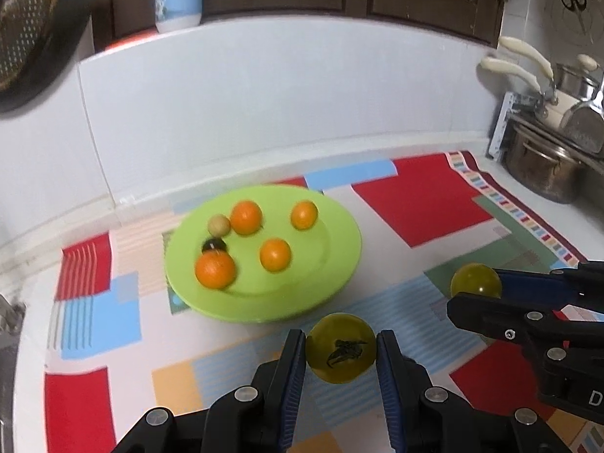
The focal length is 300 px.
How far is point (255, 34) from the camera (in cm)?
26.9
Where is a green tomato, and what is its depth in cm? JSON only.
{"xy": [342, 344], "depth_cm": 11.0}
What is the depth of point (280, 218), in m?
0.365
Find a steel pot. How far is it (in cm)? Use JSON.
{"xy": [538, 163], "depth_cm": 46.2}
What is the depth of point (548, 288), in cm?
13.0
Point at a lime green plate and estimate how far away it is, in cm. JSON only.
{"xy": [326, 251], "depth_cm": 32.5}
